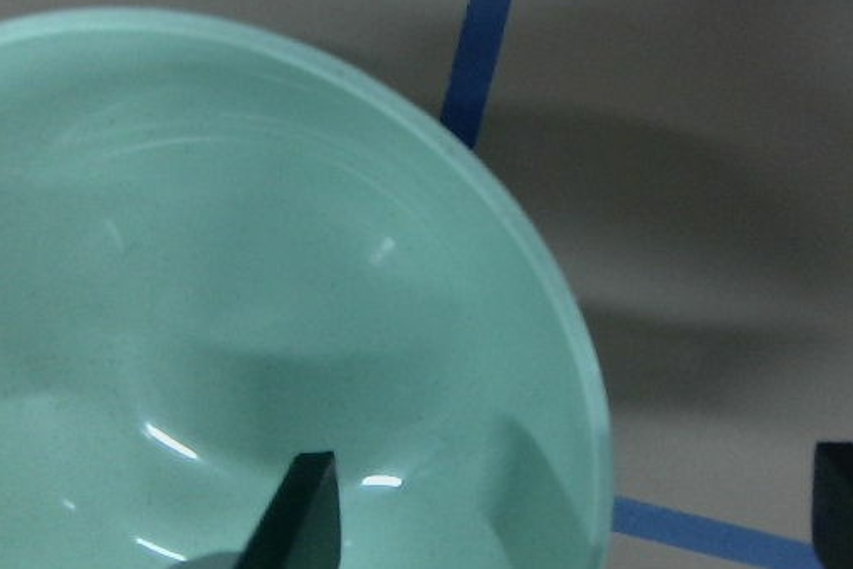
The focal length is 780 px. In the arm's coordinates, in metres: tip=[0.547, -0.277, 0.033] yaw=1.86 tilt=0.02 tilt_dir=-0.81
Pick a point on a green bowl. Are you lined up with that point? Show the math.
Green bowl: at (242, 266)
Where the gripper would land: (570, 465)
Gap right in the image ≈ -0.074 m
Gap up in the image ≈ 0.038 m
Image right, in the arm's axes = (cos(yaw), sin(yaw)) = (cos(1.86), sin(1.86)) = (-0.285, 0.958)
Image up, in the arm's axes = (-sin(yaw), cos(yaw)) = (-0.958, -0.285)
Move = gap right · image right + gap up · image up = -0.074 · (-0.285, 0.958) + 0.038 · (-0.958, -0.285) = (-0.015, -0.082) m
Target = tip + move = (0.547, -0.277) + (-0.015, -0.082) = (0.532, -0.359) m
Length of the move = √((-0.015)² + (-0.082)²) = 0.083 m
Lined up (within 0.02 m)? 0.083 ≥ 0.02, so no
